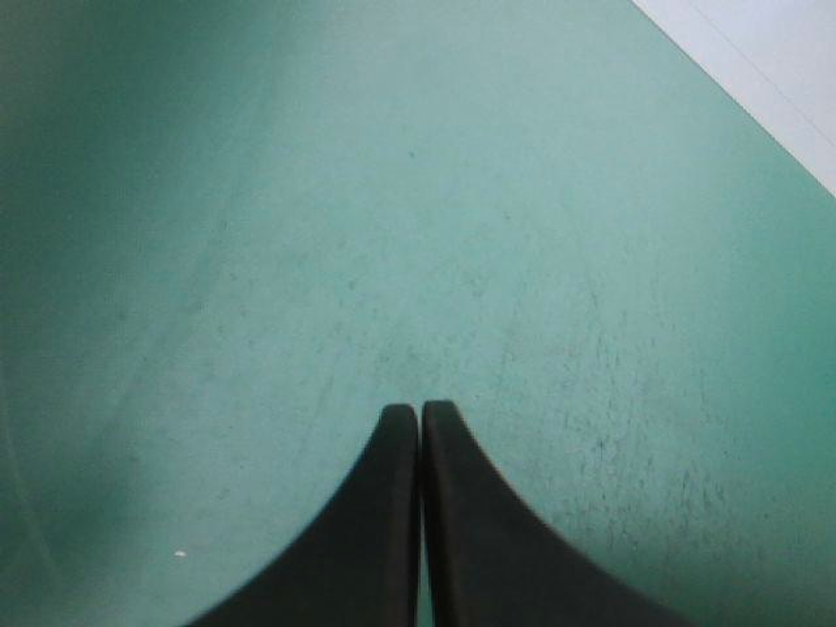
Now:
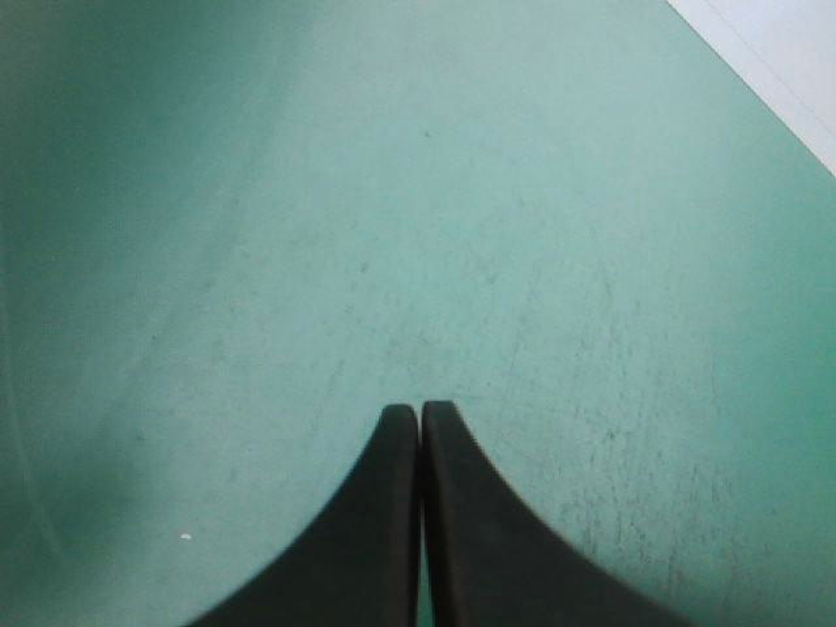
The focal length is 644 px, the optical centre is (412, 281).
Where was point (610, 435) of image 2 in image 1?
[600, 444]
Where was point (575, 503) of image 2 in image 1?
[566, 512]
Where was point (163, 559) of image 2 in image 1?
[158, 577]
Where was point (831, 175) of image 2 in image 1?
[816, 181]
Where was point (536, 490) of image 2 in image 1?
[527, 500]
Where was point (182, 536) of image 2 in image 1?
[176, 553]
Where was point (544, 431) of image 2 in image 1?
[533, 442]
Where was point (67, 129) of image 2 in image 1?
[58, 160]
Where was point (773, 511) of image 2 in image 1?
[766, 515]
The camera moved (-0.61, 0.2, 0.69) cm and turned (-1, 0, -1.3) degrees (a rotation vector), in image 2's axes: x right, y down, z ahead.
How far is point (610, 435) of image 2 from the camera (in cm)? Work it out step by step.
In image 1: (600, 444)
Lens distortion: small
Corrected for the turn = (600, 444) rotated by (1, 0, 1.3) degrees = (596, 436)
Shift in x = 596 - 610 = -14 px
Pixels from centre = 596 - 412 = 184 px
Depth = (focal length * move right - pixels from centre * move ahead) / shift = (644 * (-0.61) - 184 * 0.69) / (-14) = (-392.84 - 126.96) / (-14) = -519.8 / (-14) = 37.1 cm
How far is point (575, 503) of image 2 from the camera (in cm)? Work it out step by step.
In image 1: (566, 512)
Lens distortion: small
Corrected for the turn = (566, 512) rotated by (1, 0, 1.3) degrees = (560, 503)
Shift in x = 560 - 575 = -15 px
Pixels from centre = 560 - 412 = 148 px
Depth = (focal length * move right - pixels from centre * move ahead) / shift = (644 * (-0.61) - 148 * 0.69) / (-15) = (-392.84 - 102.12) / (-15) = -494.96 / (-15) = 33.0 cm
